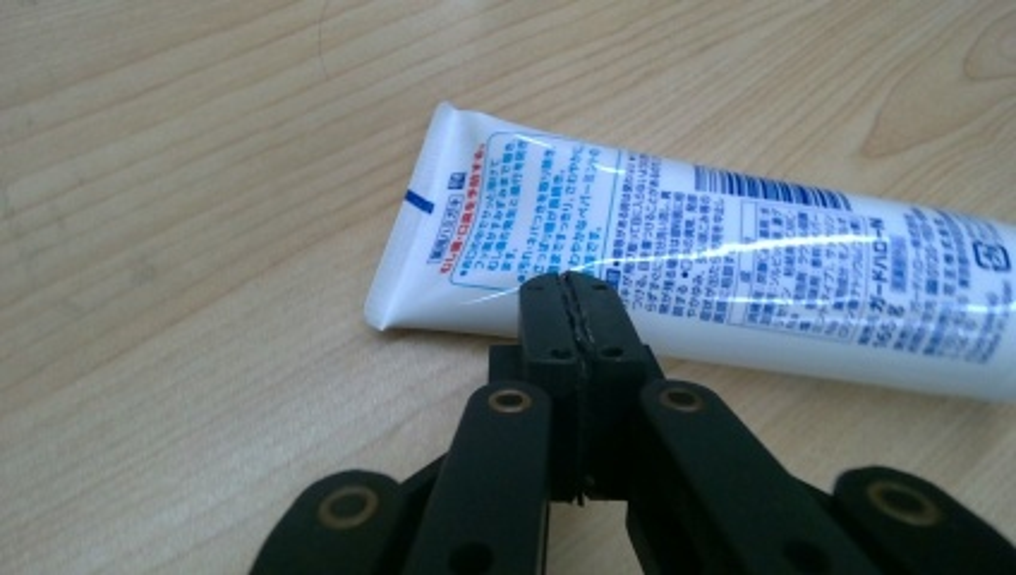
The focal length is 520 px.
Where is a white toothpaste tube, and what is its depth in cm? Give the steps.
Position in the image: (782, 276)
Endpoints: (689, 357), (711, 169)
Apparent size = √((711 - 689)² + (357 - 169)²) = 189 px
Real size ≈ 4.5 cm
Depth = focal length × real size / apparent size = 520 × 4.5 / 189 = 12.4 cm
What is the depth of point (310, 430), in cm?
11.2
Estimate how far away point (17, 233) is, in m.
0.121
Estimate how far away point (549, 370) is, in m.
0.076
